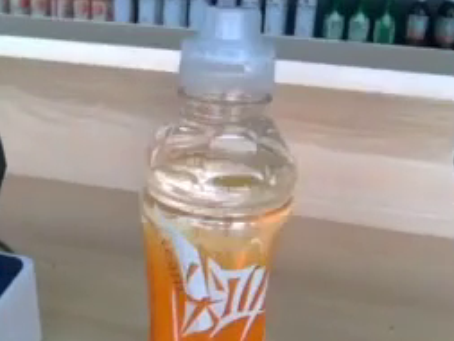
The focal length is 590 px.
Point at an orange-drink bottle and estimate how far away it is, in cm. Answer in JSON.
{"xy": [223, 171], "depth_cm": 21.9}
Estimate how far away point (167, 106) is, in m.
0.595
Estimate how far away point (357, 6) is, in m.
1.990
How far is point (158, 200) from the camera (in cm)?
23.0
